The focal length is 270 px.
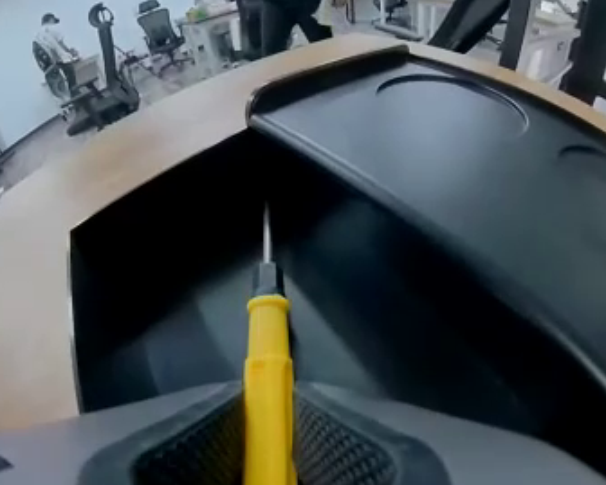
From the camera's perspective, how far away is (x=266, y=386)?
0.103 m

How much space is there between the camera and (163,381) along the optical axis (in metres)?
0.115

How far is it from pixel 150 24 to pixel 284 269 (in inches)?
189.04

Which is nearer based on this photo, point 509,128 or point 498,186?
point 498,186

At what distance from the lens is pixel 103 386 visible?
83 mm

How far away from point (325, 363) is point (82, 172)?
373 millimetres

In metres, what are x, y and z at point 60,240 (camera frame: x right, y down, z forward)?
(-0.230, -0.003, 0.200)

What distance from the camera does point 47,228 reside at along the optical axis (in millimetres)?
216

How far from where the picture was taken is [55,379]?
0.385 feet

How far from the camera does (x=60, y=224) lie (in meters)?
0.217

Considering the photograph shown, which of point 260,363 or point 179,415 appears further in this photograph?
point 260,363

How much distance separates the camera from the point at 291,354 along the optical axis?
0.122 metres

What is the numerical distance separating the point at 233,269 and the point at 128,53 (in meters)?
5.072

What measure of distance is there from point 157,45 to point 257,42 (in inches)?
105.10

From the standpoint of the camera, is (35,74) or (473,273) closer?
(473,273)

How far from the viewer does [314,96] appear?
14.9cm

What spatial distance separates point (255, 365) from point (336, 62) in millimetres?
178

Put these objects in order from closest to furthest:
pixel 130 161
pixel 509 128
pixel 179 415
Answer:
pixel 179 415, pixel 509 128, pixel 130 161

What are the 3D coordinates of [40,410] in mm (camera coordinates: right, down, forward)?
(-156, 104, 104)

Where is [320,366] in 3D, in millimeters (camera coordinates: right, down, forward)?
(9, 56, 117)

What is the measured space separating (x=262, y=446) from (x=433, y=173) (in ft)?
0.414

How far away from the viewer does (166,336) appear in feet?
0.427

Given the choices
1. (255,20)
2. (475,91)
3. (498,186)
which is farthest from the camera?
(255,20)
